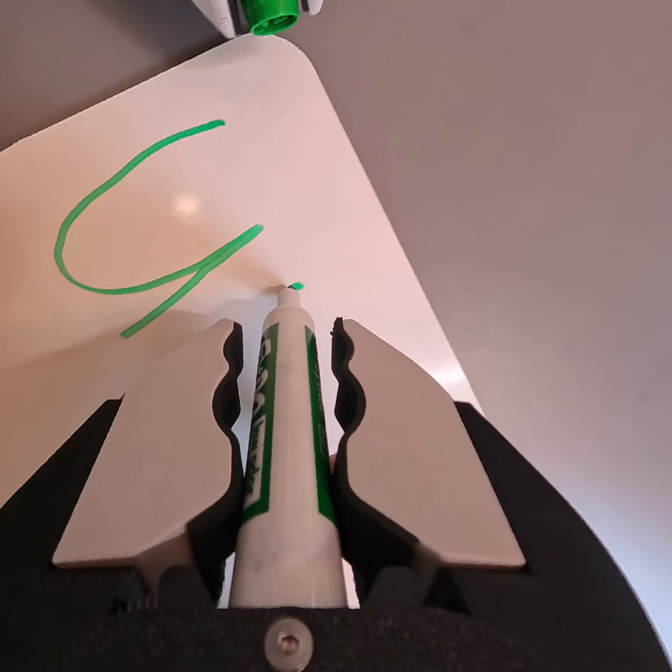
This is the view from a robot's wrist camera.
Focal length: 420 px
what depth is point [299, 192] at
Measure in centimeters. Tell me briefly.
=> The depth of point [299, 192] is 16.3 centimeters.
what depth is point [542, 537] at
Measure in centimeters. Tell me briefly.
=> The depth of point [542, 537] is 6.8 centimeters.
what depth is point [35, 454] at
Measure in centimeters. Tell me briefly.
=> The depth of point [35, 454] is 13.9 centimeters.
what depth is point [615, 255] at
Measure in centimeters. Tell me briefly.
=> The depth of point [615, 255] is 19.8 centimeters.
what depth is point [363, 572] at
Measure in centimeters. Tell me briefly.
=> The depth of point [363, 572] is 7.4 centimeters.
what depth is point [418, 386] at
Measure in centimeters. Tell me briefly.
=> The depth of point [418, 386] is 10.1 centimeters.
